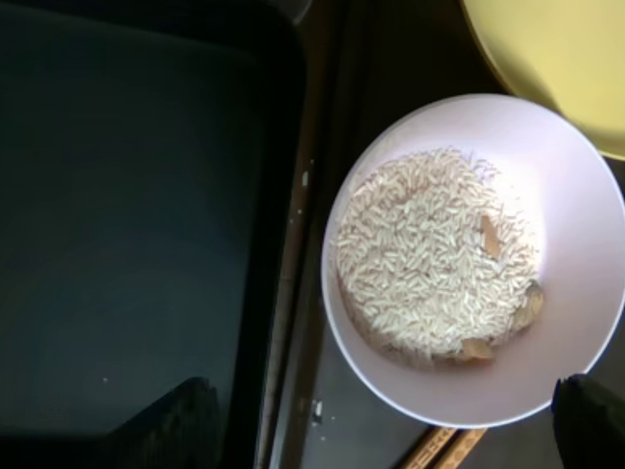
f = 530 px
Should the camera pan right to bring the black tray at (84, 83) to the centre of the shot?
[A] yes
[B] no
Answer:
[B]
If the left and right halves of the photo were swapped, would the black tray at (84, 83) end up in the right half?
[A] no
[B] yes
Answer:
[B]
